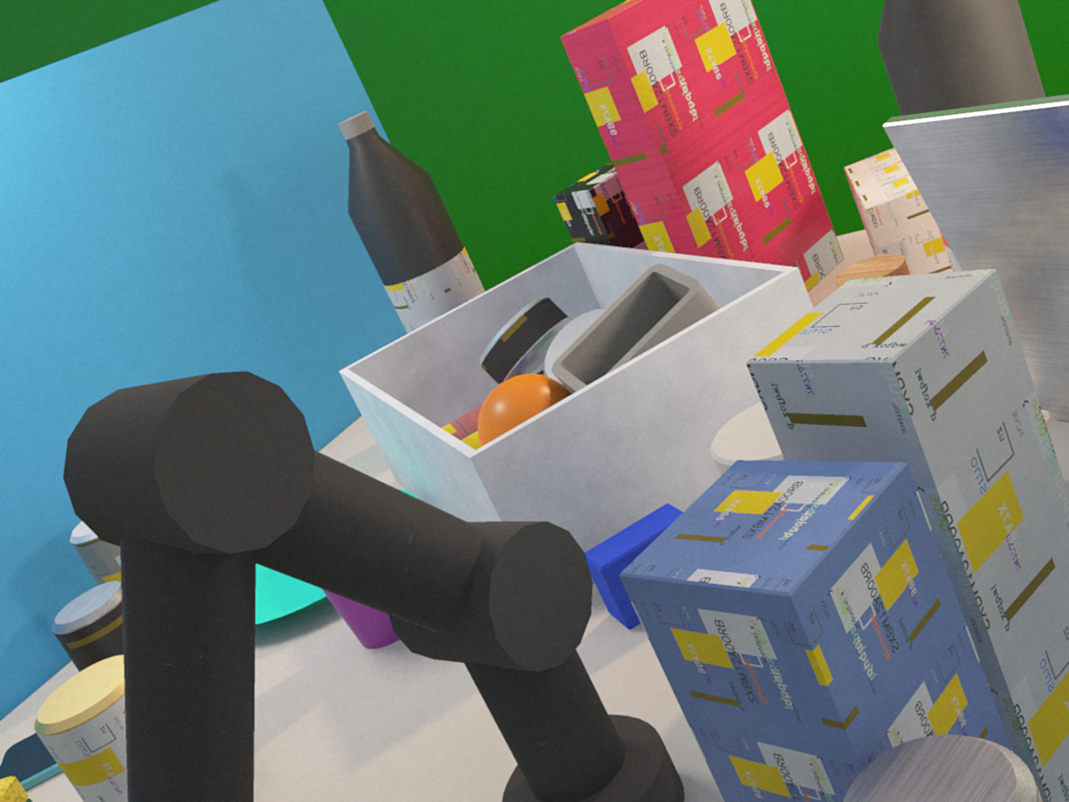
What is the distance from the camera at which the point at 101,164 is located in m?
1.18

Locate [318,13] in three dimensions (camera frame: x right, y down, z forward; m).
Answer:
(-0.255, -0.456, 1.438)

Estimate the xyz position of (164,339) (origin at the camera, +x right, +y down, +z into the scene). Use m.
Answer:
(-0.367, -0.061, 1.211)

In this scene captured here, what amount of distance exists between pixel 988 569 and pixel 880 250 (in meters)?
0.59

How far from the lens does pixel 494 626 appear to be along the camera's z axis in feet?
1.64

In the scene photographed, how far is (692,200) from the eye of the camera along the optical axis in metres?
1.03

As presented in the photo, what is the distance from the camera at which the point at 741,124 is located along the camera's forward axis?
3.554ft

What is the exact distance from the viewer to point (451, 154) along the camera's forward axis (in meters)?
3.33

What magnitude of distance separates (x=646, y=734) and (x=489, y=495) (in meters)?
0.23

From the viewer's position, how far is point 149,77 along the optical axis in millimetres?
1240

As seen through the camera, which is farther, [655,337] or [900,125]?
[655,337]

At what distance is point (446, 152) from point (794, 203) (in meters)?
2.30

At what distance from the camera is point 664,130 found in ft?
3.32

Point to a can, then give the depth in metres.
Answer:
(524, 340), 1.028 metres

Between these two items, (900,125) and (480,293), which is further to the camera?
(480,293)

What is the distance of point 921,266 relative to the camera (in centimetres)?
97.0

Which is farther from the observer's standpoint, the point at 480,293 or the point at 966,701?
the point at 480,293

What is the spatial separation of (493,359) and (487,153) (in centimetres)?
234.6
